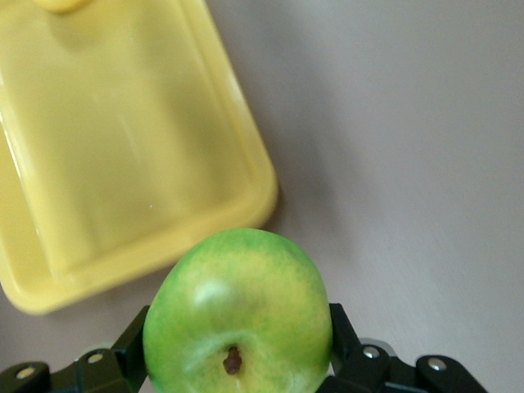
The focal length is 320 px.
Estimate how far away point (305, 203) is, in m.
0.250
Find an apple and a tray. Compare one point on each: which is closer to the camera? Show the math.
Apple: pixel (237, 322), depth ≈ 11.0 cm
Tray: pixel (133, 155), depth ≈ 28.2 cm
Depths: 11.0 < 28.2
Closer: apple
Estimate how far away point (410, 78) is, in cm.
23.6
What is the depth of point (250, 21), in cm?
26.3
